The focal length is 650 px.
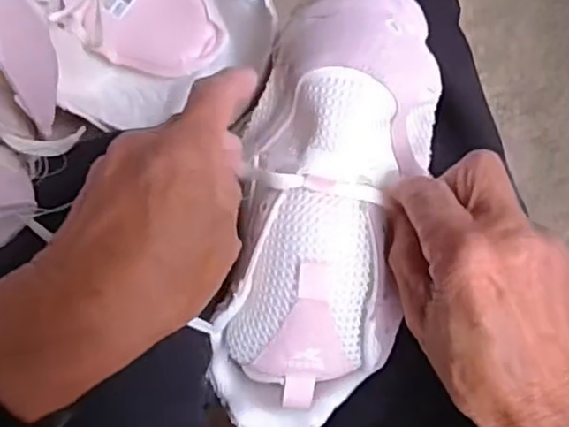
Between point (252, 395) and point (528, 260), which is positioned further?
point (252, 395)

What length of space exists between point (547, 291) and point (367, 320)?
0.288 ft

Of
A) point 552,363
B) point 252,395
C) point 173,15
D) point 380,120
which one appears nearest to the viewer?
point 552,363

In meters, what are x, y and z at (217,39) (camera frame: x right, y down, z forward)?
(-0.046, -0.119, 0.441)

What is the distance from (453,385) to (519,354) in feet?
0.101

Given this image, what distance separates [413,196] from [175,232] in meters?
0.113

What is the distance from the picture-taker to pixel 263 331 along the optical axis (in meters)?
0.326

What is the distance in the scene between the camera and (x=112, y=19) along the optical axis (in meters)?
0.469

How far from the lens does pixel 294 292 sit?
31.7 centimetres

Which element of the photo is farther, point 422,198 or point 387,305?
point 387,305

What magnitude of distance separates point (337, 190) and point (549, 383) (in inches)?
4.90

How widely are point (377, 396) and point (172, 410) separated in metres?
0.126

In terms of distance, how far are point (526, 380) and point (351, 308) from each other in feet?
0.296

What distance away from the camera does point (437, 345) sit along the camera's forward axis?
280 millimetres

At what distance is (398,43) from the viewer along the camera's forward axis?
0.314 meters

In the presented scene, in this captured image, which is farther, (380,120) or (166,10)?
(166,10)

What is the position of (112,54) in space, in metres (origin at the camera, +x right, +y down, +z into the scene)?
(-0.124, -0.115, 0.467)

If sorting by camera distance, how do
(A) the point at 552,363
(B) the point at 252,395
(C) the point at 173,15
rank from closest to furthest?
(A) the point at 552,363, (B) the point at 252,395, (C) the point at 173,15

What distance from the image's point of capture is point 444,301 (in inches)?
10.60

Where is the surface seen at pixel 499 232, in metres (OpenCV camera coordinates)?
(0.087, 0.007, 0.265)

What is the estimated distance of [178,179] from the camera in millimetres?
243

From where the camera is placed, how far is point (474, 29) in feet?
2.370

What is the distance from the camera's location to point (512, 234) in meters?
0.265
